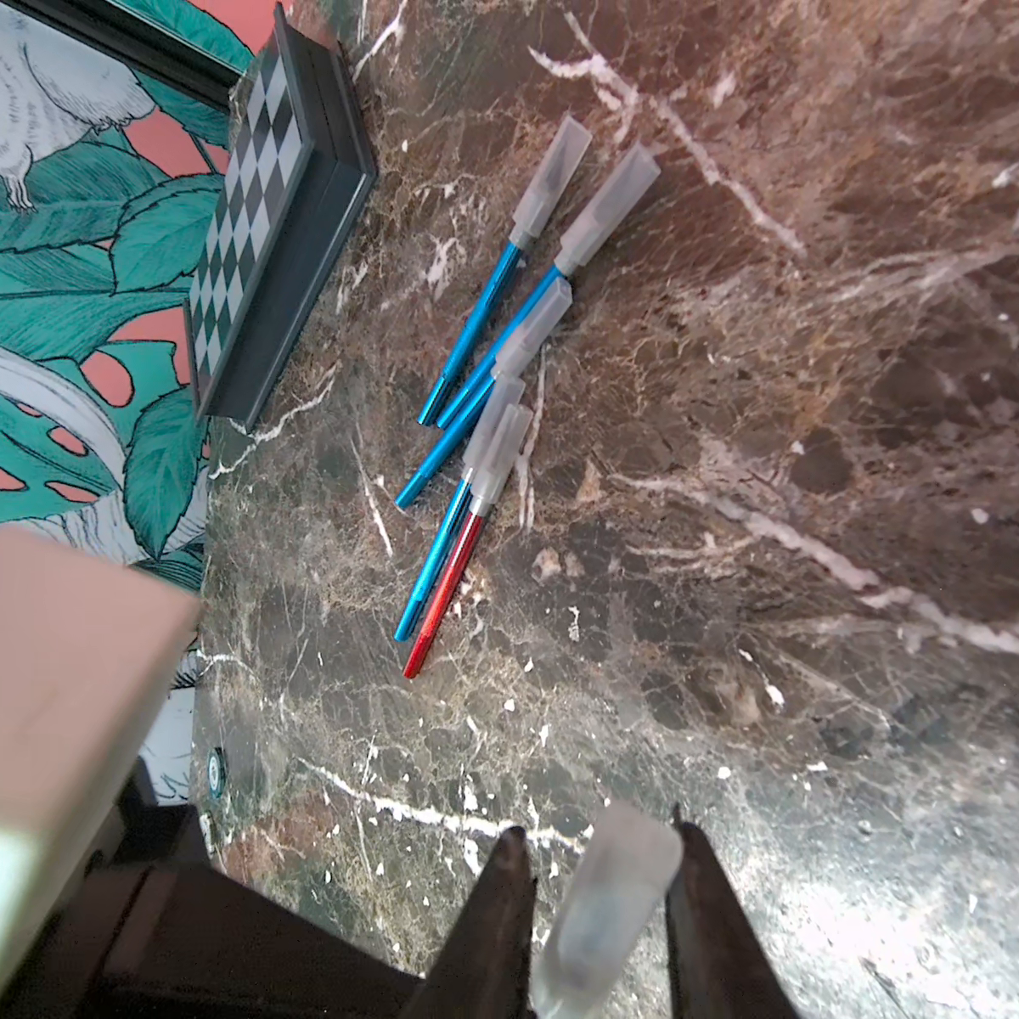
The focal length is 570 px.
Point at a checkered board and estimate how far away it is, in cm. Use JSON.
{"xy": [270, 154], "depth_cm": 35.7}
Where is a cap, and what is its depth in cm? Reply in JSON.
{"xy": [564, 154], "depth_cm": 22.0}
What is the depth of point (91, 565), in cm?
6.2
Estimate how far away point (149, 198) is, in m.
0.56
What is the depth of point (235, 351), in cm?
41.0
